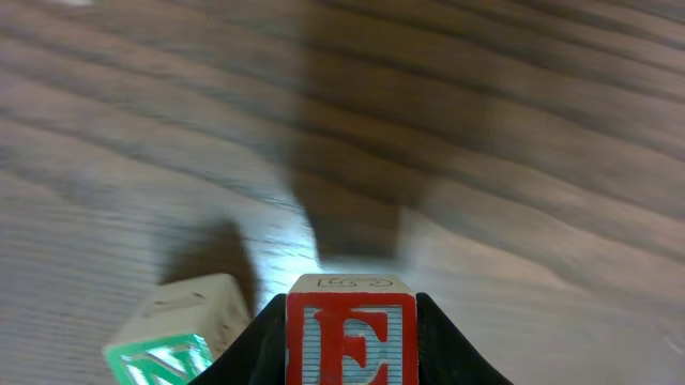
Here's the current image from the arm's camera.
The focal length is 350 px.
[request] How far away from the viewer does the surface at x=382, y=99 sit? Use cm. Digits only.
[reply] 10.4
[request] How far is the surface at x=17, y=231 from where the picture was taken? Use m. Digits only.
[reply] 0.118
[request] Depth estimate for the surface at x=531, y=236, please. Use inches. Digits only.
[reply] 4.6
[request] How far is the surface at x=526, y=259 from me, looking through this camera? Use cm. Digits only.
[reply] 12.0
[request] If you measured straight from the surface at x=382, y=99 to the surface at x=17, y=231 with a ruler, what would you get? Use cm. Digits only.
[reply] 13.1
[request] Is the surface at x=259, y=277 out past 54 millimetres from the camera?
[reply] yes
